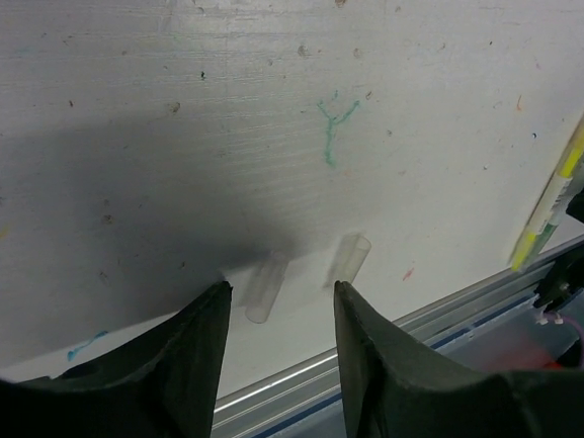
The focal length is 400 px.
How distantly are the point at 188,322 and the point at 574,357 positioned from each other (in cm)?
93.6

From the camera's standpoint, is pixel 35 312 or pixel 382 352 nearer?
pixel 382 352

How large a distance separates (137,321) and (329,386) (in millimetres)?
165

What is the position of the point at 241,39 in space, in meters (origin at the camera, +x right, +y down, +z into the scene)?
(-0.012, -0.043, 0.095)

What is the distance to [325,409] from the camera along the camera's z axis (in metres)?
0.28

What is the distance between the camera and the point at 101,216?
10.8 cm

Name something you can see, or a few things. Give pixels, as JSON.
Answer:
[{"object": "short clear plastic cap", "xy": [266, 288]}]

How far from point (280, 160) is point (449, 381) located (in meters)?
0.08

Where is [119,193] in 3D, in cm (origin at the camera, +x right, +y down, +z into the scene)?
(-4.5, -0.7, 10.6)

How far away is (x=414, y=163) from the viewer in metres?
0.16

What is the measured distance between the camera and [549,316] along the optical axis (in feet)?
1.47

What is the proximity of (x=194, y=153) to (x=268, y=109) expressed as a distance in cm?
2.4

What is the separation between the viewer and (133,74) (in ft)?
0.29

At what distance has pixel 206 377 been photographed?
0.11 meters

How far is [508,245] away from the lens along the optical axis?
265 millimetres

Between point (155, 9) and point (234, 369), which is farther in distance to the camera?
point (234, 369)

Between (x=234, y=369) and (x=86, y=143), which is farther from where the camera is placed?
(x=234, y=369)

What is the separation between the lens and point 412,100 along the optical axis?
0.14 meters
